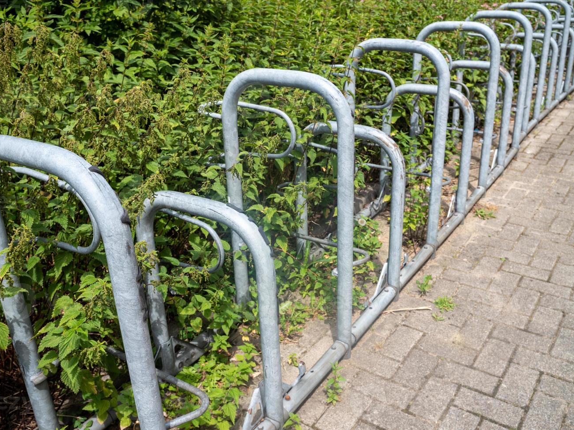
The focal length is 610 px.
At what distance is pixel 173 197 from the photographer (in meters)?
2.31

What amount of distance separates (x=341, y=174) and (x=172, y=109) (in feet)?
2.99

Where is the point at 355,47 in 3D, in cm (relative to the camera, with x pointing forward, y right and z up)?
(377, 43, 104)

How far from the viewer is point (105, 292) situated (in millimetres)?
2092

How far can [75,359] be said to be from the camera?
7.10ft

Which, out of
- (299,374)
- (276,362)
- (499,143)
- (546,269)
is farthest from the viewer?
(499,143)

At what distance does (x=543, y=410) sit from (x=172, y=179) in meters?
2.10

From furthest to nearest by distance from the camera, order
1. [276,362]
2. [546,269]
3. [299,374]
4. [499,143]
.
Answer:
[499,143] → [546,269] → [299,374] → [276,362]

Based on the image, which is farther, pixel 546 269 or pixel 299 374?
pixel 546 269

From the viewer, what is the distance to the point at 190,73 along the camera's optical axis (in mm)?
3560

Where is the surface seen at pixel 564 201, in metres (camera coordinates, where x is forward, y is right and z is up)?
(5.07, 2.31, 0.11)

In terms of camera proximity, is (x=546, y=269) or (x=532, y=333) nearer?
(x=532, y=333)

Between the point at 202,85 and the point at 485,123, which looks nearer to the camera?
the point at 202,85

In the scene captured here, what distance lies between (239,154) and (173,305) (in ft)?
2.84

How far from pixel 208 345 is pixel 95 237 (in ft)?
5.01

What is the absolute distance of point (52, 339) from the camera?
218cm

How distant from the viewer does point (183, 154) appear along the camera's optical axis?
3019 millimetres

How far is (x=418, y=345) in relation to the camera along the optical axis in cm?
337

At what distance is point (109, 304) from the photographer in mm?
2198

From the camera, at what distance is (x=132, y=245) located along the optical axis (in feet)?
5.72

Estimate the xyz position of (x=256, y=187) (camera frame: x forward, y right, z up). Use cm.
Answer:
(329, -16, 15)

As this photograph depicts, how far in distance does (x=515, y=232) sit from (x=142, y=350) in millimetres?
3493

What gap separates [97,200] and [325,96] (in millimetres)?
1318
